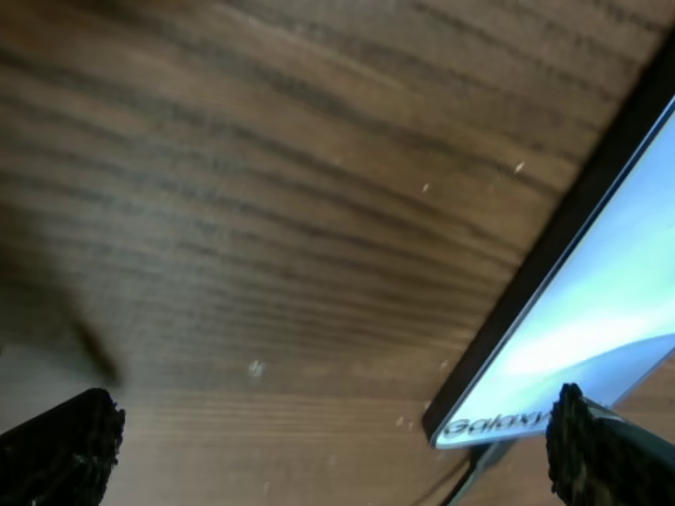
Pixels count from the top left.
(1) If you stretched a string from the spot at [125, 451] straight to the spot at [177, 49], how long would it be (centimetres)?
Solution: 10.8 cm
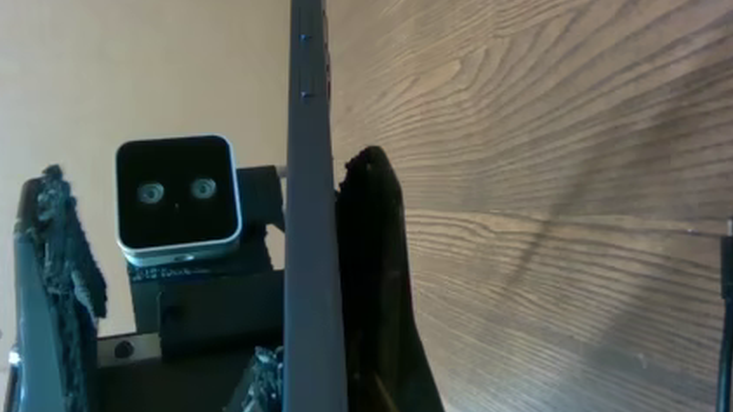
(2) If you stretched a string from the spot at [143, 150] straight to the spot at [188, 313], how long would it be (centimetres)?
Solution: 6.8 cm
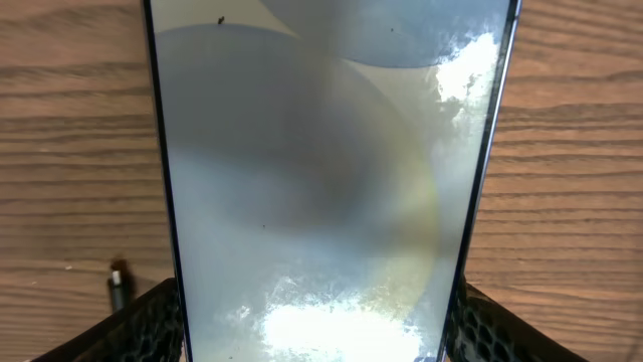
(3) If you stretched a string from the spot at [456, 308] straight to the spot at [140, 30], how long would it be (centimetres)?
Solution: 13.5 cm
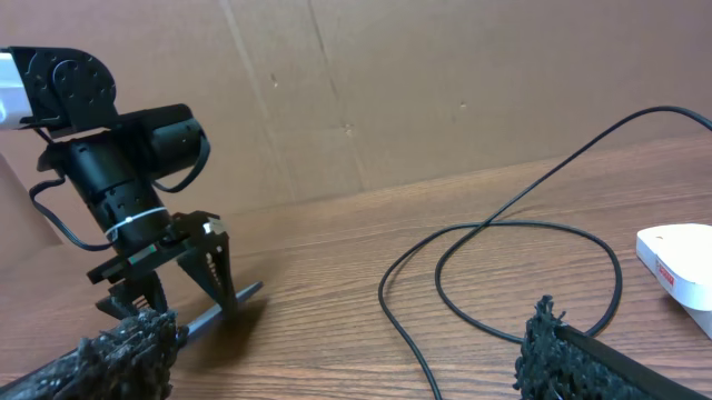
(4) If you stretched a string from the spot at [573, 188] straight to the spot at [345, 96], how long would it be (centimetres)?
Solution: 36.3 cm
